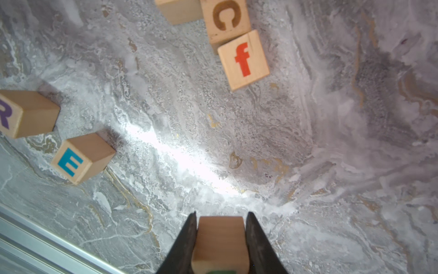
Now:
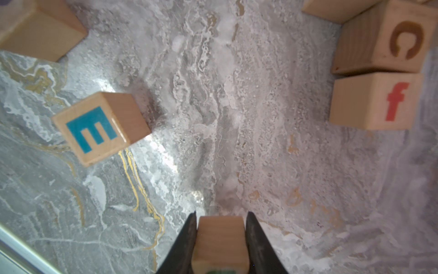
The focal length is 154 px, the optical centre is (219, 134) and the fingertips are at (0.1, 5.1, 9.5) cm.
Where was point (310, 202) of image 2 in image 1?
[250, 159]
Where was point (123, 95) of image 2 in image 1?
[87, 135]
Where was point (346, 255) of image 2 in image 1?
[308, 195]
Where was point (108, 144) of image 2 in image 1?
[81, 167]
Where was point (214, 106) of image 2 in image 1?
[146, 117]
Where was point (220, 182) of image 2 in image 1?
[174, 168]
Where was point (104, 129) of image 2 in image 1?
[75, 159]
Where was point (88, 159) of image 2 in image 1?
[75, 179]
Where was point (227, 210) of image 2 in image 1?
[188, 187]
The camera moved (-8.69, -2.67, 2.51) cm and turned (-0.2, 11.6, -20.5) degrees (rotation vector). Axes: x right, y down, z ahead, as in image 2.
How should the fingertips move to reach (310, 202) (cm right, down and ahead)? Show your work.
Match in image 1: (250, 159)
Lens distortion: small
Without the rotation = (250, 159) rotated by (0.2, -11.6, 20.5) degrees = (209, 162)
Parallax in x = 209 - 310 = -101 px
Pixels from centre = 209 - 219 = -10 px
Depth = (focal length * move right - pixels from centre * move ahead) / parallax = (154 * (-8.69) - (-10) * 2.51) / (-101) = (-1338.26 - (-25.1)) / (-101) = -1313.16 / (-101) = 13.0 cm
Right of the camera ≈ 7.7 cm
Down from the camera ≈ 5.4 cm
From the fingertips = (right, down, depth) - fingertips = (7.7, 5.4, 13.0) - (0.1, 5.1, 9.5) = (7.6, 0.3, 3.5) cm
Would closing now pinch that exact spot? no
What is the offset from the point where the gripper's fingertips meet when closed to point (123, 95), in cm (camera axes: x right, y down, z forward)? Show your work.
Match in image 1: (87, 135)
Lens distortion: small
Without the rotation = (87, 135) rotated by (0.2, -11.6, 20.5) degrees = (32, 71)
Parallax in x = 32 - 123 = -91 px
Pixels from centre = 32 - 219 = -187 px
Depth = (focal length * move right - pixels from centre * move ahead) / parallax = (154 * (-8.69) - (-187) * 2.51) / (-91) = (-1338.26 - (-469.37)) / (-91) = -868.89 / (-91) = 9.5 cm
Right of the camera = (x - centre x) * depth / focal length = (123 - 219) * 9.5 / 154 = -5.9 cm
Down from the camera = (y - centre y) * depth / focal length = (95 - 134) * 9.5 / 154 = -2.4 cm
From the fingertips = (right, down, depth) - fingertips = (-5.9, -2.4, 9.5) - (0.1, 5.1, 9.5) = (-6.0, -7.5, 0.0) cm
Would closing now pinch that exact spot? no
